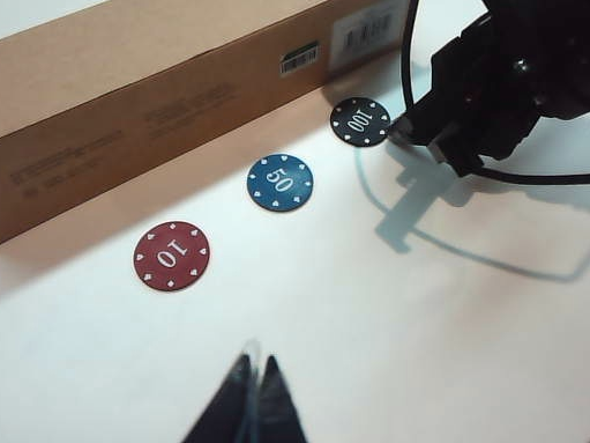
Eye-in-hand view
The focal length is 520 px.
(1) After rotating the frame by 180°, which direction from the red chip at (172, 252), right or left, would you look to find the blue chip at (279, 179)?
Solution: Left.
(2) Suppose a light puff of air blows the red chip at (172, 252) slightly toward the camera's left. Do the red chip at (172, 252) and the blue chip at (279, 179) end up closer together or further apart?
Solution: Further apart.
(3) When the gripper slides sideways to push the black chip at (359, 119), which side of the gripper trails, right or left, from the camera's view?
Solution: Left.
